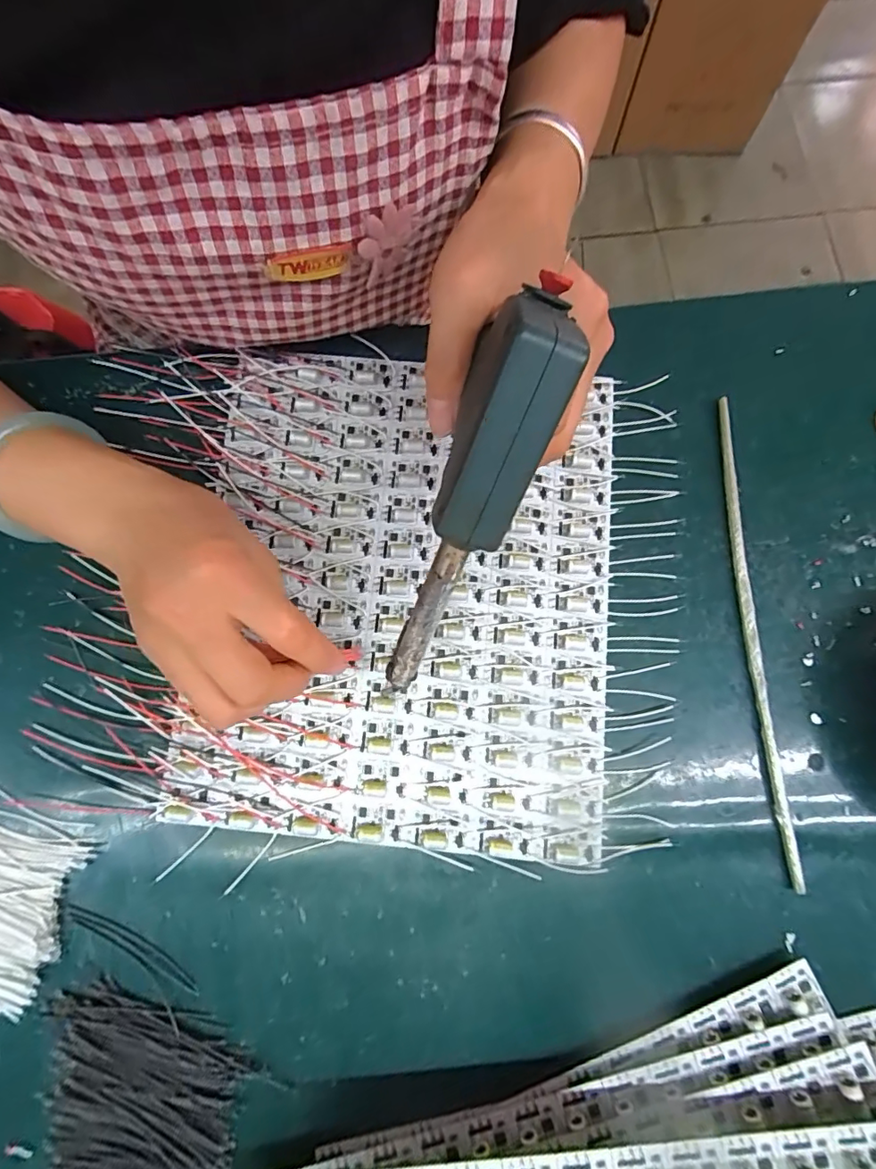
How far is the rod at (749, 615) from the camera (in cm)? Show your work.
Opposite edges: (718, 408), (793, 890)
True size ≈ 28.3 cm
Size in the image = √((793 - 718)² + (890 - 408)²) = 488 px
Focal length ≈ 500 px
Distance from the camera = focal length · true size / size in the image = 500 · 28.3 / 488 = 29.0 cm
